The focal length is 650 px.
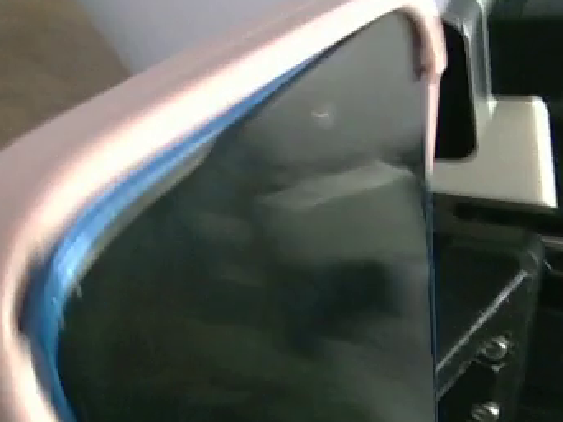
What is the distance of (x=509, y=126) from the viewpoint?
166mm

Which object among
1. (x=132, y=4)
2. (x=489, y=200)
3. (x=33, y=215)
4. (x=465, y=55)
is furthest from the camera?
(x=132, y=4)

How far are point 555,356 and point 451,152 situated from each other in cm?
6.4

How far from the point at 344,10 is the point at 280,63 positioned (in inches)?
0.52

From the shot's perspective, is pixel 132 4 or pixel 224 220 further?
pixel 132 4

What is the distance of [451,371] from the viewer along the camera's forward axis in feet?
0.470

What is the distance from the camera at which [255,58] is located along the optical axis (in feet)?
0.206

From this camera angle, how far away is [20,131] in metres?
0.530

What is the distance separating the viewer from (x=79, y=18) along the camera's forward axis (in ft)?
2.450

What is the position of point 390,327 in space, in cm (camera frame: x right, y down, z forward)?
(1.6, 1.8, 9.9)

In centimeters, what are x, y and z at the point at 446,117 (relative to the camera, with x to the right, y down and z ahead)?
(3.7, -2.1, 15.4)

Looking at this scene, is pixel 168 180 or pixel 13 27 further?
pixel 13 27

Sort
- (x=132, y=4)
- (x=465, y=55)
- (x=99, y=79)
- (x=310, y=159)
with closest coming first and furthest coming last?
(x=310, y=159) < (x=465, y=55) < (x=99, y=79) < (x=132, y=4)

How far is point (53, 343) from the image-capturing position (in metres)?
0.044

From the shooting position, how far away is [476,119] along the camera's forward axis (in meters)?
0.153

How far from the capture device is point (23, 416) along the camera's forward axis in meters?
0.043

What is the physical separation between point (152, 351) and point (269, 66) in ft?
0.097

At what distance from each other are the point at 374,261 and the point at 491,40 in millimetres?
76

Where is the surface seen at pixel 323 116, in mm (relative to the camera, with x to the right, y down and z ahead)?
(4, -10, 73)

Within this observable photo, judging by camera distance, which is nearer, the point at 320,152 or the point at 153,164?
the point at 153,164

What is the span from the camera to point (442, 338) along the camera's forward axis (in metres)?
0.146

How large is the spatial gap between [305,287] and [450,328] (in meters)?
0.082
